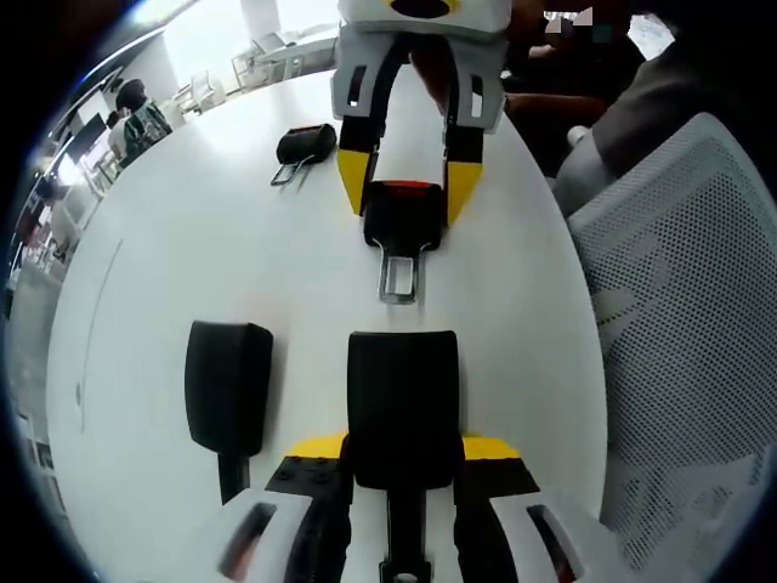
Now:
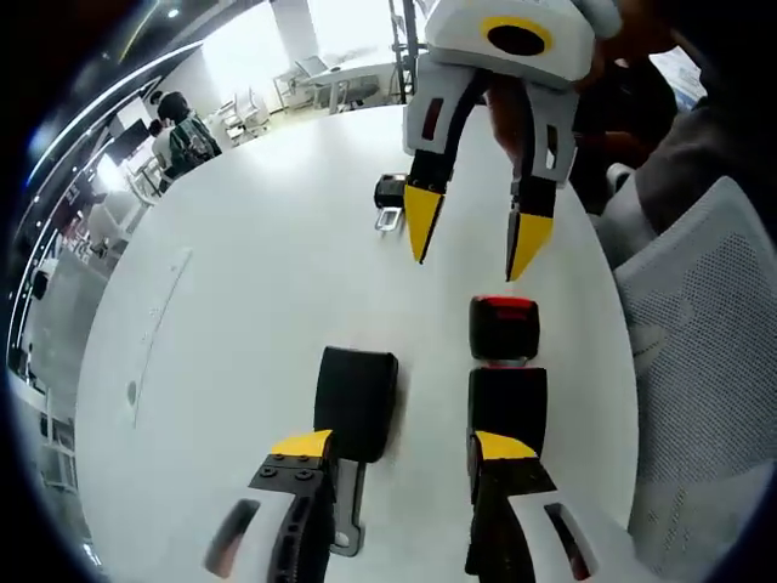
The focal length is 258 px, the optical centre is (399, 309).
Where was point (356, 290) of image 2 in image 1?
[244, 252]
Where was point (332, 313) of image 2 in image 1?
[219, 280]
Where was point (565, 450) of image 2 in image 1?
hidden
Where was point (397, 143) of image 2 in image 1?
[321, 102]
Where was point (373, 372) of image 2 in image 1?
[233, 341]
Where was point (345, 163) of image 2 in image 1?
[264, 126]
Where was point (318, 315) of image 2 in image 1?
[207, 283]
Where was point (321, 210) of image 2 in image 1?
[229, 175]
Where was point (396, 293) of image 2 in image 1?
[282, 250]
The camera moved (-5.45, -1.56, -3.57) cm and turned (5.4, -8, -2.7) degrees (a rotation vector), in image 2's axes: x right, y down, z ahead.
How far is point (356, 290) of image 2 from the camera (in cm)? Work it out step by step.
In image 1: (244, 252)
Lens distortion: too large to triangulate
Depth by eye ≈ 22.1 cm
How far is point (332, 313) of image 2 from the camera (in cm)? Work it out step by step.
In image 1: (219, 280)
Lens distortion: too large to triangulate
Depth by eye ≈ 21.3 cm
